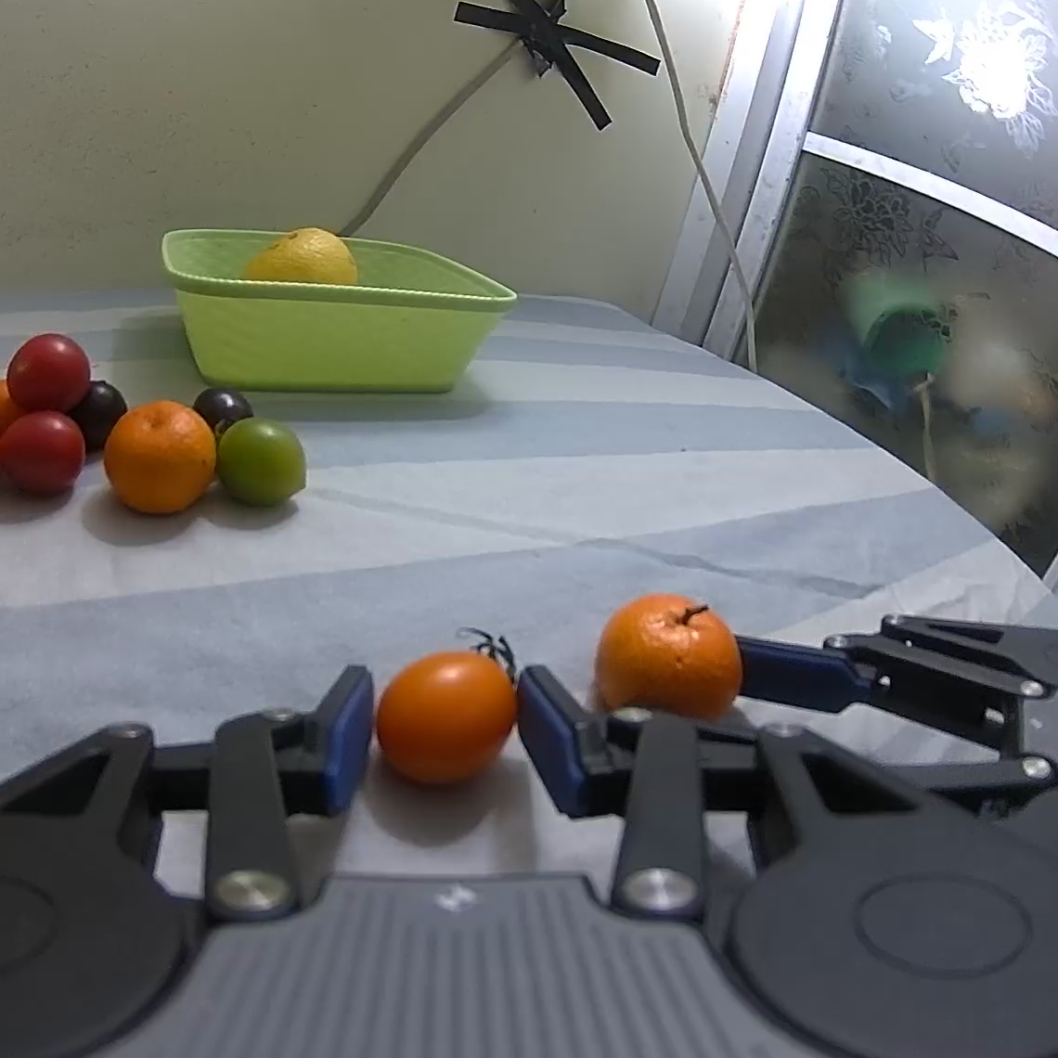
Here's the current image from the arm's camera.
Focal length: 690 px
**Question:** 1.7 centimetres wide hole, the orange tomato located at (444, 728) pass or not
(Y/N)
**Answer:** N

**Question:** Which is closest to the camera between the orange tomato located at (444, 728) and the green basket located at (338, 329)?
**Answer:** the orange tomato

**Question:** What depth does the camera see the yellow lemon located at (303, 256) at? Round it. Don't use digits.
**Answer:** thirty-three centimetres

